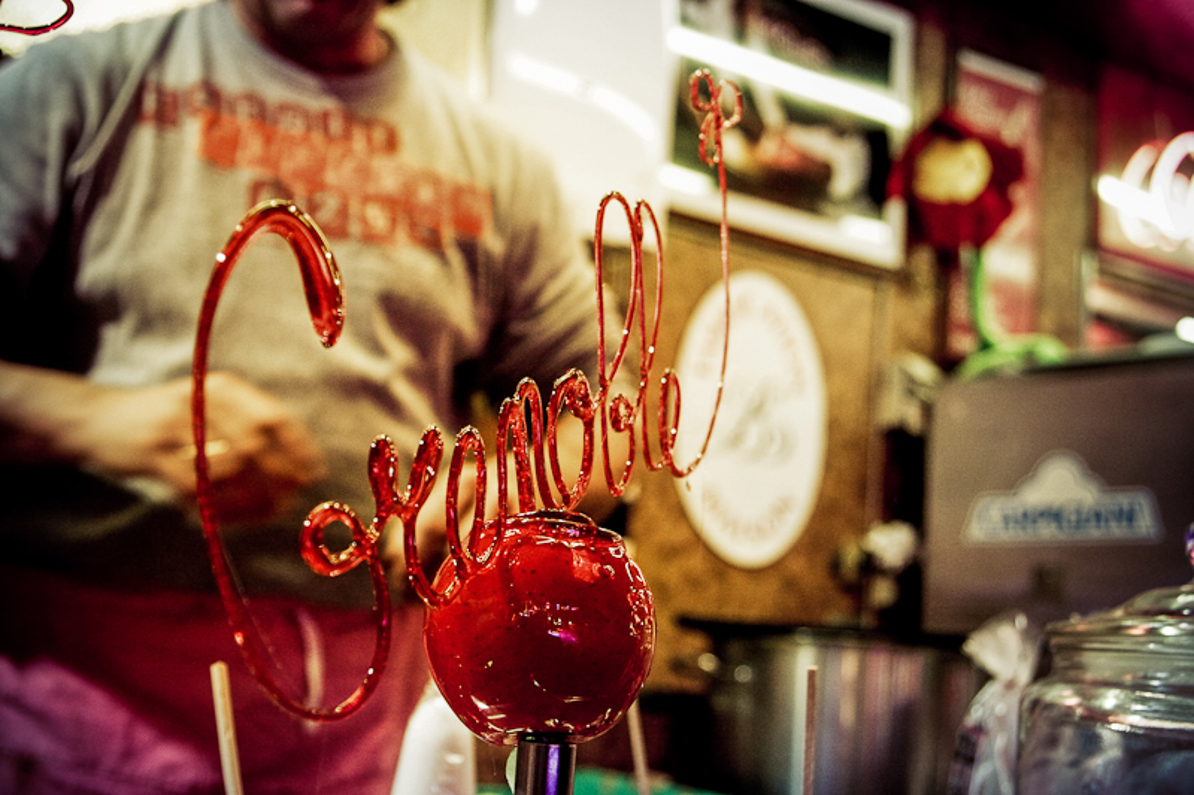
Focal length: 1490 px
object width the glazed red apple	8.6 cm
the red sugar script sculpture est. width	18.4 cm
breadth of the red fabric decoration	12.2 cm
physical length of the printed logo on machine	14.2 cm
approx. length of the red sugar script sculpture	26.1 cm
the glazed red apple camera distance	55.5 cm
